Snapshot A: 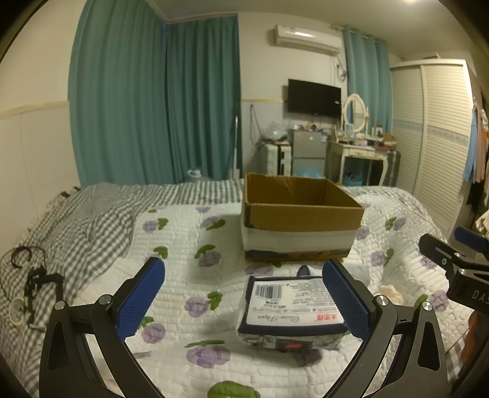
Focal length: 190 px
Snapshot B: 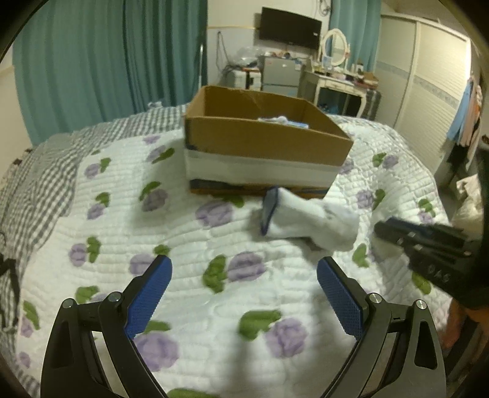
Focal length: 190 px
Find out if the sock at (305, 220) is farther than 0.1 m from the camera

Yes.

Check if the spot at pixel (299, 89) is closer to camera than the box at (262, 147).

No.

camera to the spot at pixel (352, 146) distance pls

Maybe 0.376 m.

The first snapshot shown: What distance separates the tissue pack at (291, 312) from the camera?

About 0.165 m from the camera.

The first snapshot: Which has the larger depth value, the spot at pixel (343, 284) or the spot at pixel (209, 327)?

My answer is the spot at pixel (209, 327).

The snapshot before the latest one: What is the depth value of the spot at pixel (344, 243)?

0.318 m from the camera.

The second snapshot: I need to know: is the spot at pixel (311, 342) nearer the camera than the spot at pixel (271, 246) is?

Yes.

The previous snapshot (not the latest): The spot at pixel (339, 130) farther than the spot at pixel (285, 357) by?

The spot at pixel (339, 130) is 1.876 m farther back.

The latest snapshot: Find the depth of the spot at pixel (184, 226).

I'd estimate 0.239 m.

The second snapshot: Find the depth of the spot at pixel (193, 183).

It's roughly 0.244 m from the lens.

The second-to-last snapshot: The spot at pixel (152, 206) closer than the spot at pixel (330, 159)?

Yes.

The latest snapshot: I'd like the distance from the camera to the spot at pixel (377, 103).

About 1.713 m.

